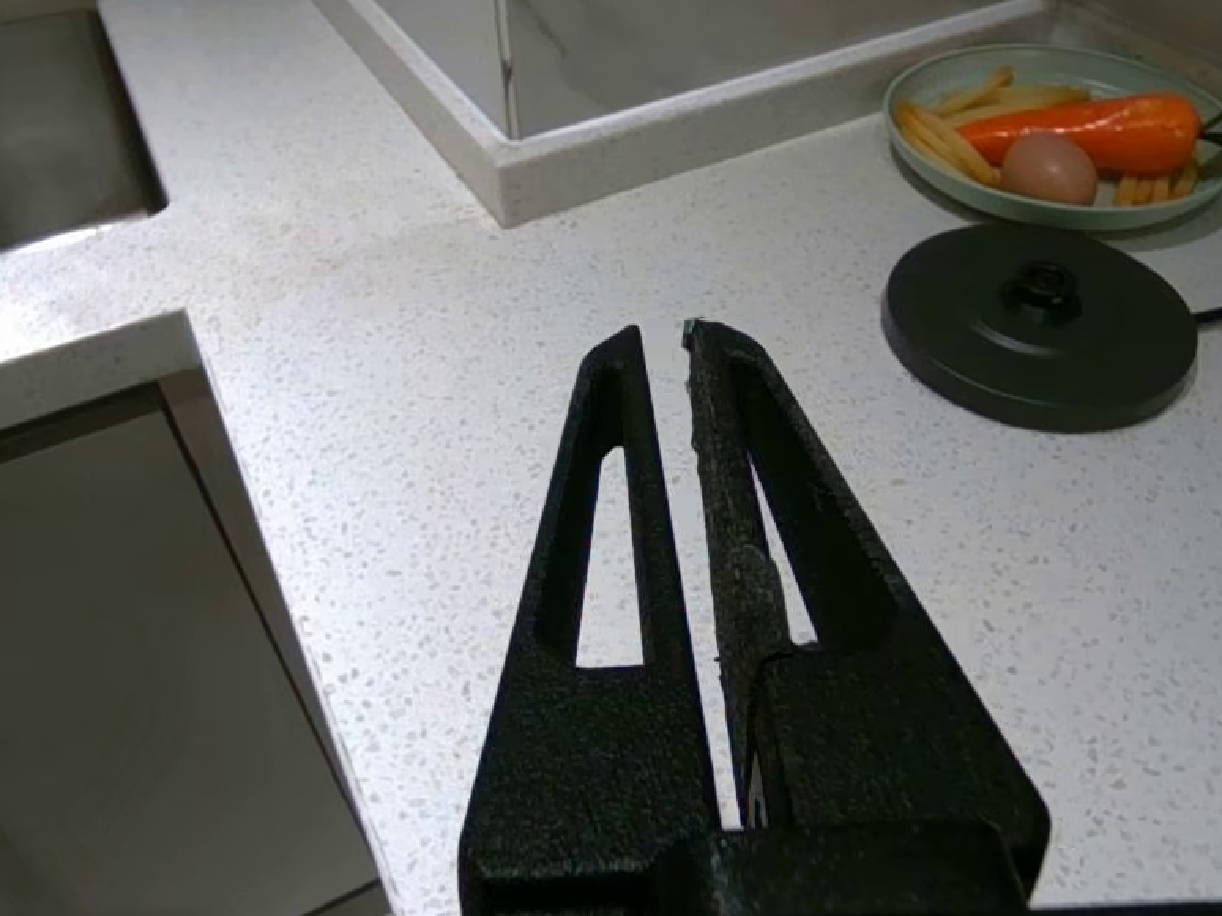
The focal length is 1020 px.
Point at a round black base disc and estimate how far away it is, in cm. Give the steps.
Location: (1041, 328)
Edges: (883, 309), (1196, 349)
Size in pixels = √((1196 − 883)² + (349 − 309)²) = 316 px
Physical size ≈ 13.6 cm
Depth = focal length × physical size / size in pixels = 1020 × 13.6 / 316 = 43.9 cm
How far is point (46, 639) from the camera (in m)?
0.623
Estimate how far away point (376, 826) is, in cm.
32.2
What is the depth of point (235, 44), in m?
0.749
